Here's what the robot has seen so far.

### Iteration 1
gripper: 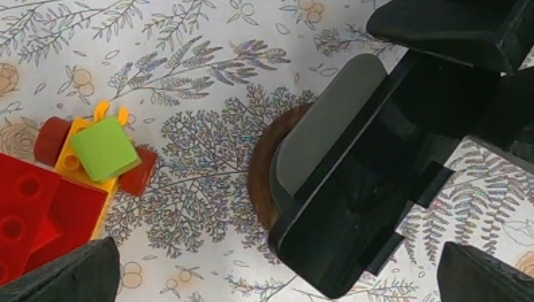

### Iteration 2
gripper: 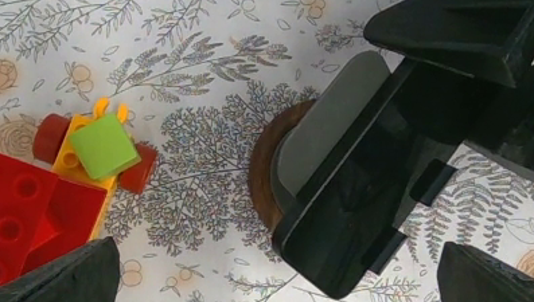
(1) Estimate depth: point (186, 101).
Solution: 344 mm
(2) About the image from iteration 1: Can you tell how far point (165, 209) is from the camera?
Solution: 338 mm
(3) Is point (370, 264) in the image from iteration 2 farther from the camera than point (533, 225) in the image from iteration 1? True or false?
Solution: false
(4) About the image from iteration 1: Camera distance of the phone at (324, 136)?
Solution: 241 mm
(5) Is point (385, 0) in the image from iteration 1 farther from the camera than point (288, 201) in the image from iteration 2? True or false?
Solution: true
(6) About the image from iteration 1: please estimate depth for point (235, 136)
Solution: 348 mm
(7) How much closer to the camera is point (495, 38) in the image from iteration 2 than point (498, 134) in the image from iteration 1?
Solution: 76 mm
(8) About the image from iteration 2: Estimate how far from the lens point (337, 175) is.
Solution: 240 mm
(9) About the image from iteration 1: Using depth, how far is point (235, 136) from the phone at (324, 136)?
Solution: 116 mm
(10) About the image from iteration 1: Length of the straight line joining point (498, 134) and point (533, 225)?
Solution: 109 mm
